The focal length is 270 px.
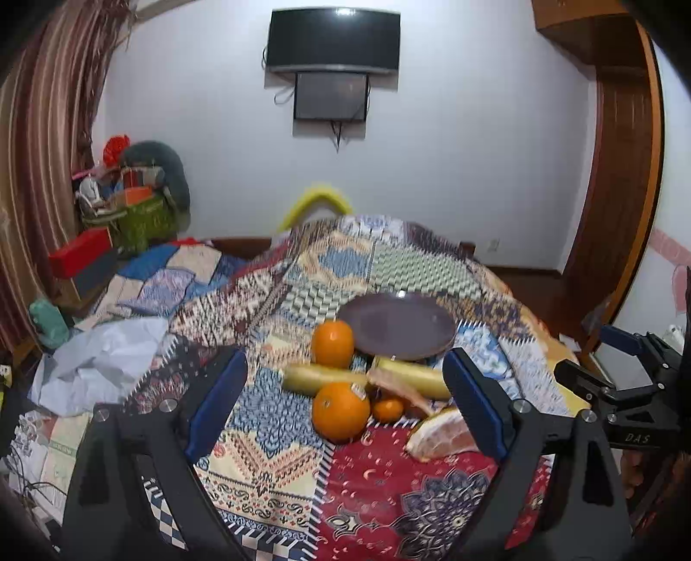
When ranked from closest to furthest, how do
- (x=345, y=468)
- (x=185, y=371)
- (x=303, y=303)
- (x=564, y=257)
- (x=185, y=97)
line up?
(x=345, y=468)
(x=185, y=371)
(x=303, y=303)
(x=185, y=97)
(x=564, y=257)

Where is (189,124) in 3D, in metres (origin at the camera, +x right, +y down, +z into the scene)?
(-0.973, -0.959, 1.232)

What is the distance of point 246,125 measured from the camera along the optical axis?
1293 millimetres

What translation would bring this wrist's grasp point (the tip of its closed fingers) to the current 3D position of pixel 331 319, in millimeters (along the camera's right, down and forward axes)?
(-23, 33, 305)

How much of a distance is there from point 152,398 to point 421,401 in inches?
13.40

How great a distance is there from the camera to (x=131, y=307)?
0.58 m

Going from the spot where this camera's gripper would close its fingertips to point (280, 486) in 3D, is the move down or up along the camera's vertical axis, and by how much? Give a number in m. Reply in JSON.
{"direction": "down", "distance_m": 0.156}

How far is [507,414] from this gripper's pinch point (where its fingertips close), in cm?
8.4

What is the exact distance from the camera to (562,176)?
1.47 metres

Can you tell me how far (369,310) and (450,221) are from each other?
56.97 inches

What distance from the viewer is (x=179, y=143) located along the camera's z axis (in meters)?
1.28

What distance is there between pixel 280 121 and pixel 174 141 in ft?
2.36

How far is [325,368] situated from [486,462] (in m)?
0.22

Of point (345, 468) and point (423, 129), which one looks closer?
point (345, 468)

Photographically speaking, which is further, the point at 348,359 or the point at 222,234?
the point at 222,234

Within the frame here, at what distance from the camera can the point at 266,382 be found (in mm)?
300

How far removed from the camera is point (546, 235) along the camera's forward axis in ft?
5.72

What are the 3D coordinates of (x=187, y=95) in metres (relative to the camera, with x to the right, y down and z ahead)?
(-0.982, -1.136, 1.130)

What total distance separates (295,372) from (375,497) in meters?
0.17

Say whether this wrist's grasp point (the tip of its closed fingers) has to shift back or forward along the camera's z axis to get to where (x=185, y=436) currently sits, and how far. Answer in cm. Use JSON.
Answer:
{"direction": "back", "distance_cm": 7.4}

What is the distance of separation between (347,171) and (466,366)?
1540mm

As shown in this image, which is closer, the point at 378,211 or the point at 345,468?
the point at 345,468

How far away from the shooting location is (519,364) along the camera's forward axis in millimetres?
349

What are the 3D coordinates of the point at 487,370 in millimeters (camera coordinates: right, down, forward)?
(204, 133, 330)

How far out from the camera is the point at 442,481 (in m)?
0.19

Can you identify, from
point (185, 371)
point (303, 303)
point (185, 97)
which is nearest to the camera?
point (185, 371)

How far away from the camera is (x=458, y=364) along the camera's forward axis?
0.318ft
